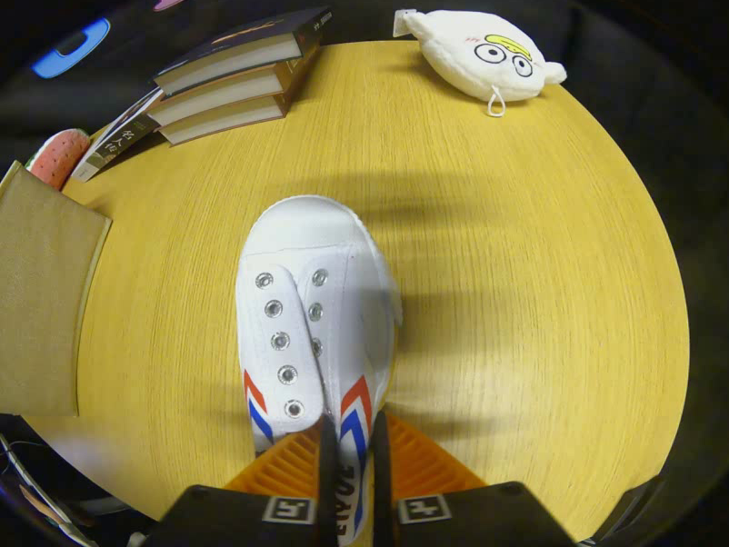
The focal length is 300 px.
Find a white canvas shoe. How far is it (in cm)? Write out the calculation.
Position in the image: (318, 303)
Opposite edges: (239, 354), (388, 380)
Span in pixels = √((388 - 239)² + (380 - 354)²) = 151 px
Real span ≈ 7.0 cm
Distance = focal length · real span / span in pixels = 300 · 7.0 / 151 = 13.9 cm
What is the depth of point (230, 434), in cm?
17.4
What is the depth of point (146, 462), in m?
0.176
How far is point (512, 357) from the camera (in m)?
0.161
